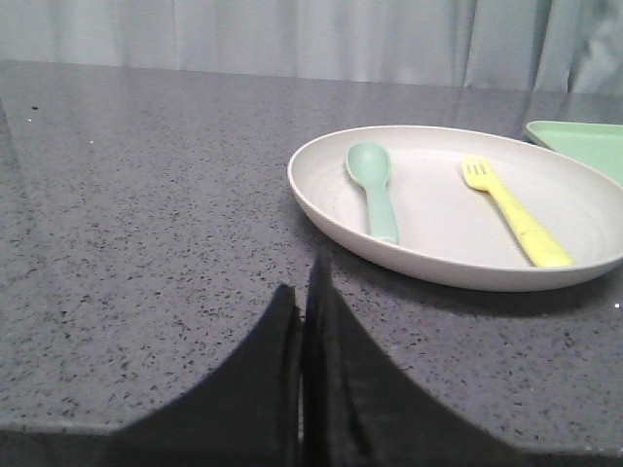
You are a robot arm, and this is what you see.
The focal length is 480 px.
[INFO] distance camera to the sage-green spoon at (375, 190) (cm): 34.0
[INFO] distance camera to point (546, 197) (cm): 36.2
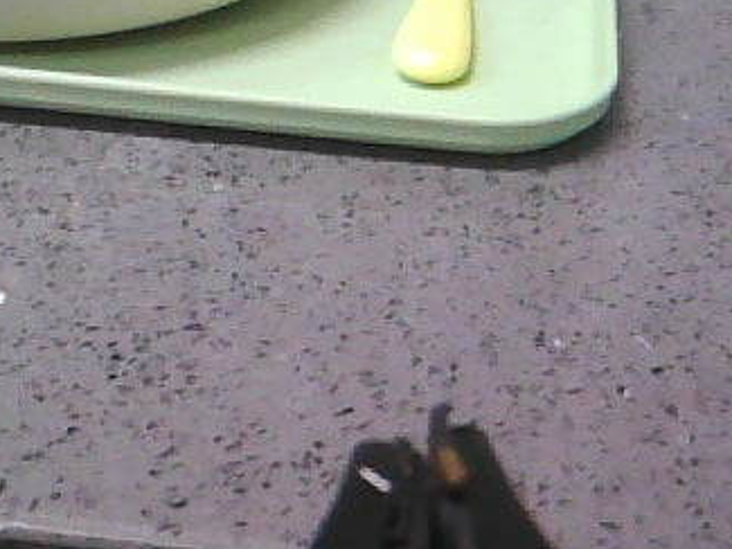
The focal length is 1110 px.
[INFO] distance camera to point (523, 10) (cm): 35.4
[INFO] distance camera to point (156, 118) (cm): 28.7
